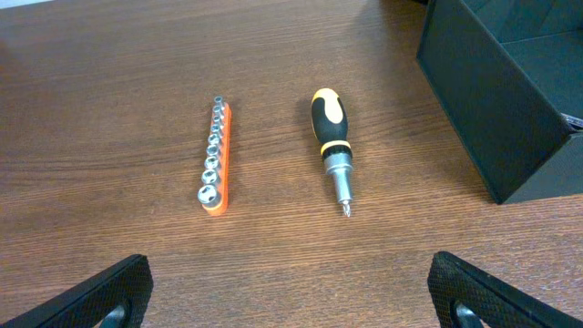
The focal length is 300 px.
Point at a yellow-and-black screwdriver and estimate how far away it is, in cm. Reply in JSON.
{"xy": [329, 114], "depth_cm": 24.8}
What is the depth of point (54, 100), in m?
0.357
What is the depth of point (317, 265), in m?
0.208
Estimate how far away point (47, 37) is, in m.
0.450
